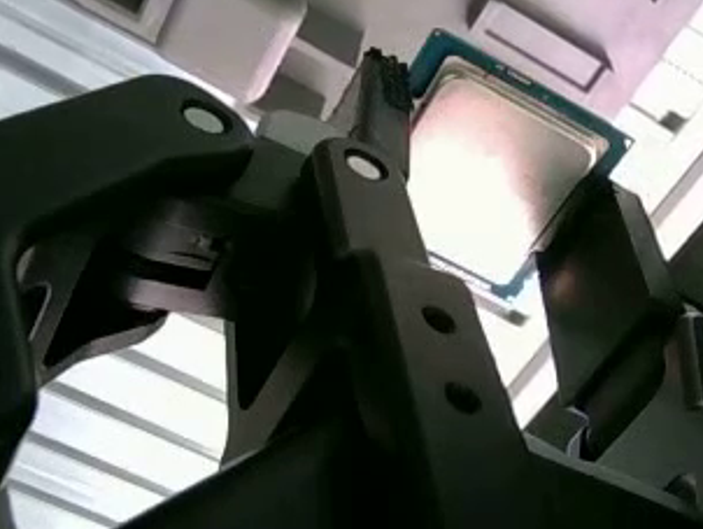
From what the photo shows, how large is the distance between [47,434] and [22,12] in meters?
0.232

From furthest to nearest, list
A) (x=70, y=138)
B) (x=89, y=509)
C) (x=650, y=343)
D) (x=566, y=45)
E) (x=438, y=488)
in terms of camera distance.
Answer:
(x=89, y=509) → (x=566, y=45) → (x=650, y=343) → (x=70, y=138) → (x=438, y=488)

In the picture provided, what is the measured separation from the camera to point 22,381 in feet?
0.232

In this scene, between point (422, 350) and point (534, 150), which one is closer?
point (422, 350)

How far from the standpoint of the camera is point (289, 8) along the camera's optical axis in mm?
223

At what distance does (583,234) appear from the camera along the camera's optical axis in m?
0.151

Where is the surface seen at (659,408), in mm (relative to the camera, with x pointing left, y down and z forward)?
(-39, 18, 114)

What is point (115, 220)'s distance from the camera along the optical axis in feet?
0.322

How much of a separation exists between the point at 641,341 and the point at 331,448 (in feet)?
0.209

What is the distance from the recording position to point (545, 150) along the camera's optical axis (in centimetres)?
14.6

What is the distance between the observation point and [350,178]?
10.9 cm

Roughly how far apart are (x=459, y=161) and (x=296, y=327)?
0.173 ft

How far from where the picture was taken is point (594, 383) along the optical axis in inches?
5.27

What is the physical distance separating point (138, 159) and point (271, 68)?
0.139 m

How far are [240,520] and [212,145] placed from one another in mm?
48

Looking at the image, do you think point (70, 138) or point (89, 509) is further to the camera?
point (89, 509)

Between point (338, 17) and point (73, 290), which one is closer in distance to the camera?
point (73, 290)

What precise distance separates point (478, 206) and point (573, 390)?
0.035 m

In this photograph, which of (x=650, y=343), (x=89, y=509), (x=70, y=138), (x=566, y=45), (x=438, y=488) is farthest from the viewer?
(x=89, y=509)

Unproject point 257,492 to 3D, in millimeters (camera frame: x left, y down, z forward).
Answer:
(7, 18, 75)

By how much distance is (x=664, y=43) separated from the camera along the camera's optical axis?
1.166 feet

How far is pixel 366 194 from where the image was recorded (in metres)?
0.107

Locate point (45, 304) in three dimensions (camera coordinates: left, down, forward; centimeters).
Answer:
(3.1, 0.4, 9.6)
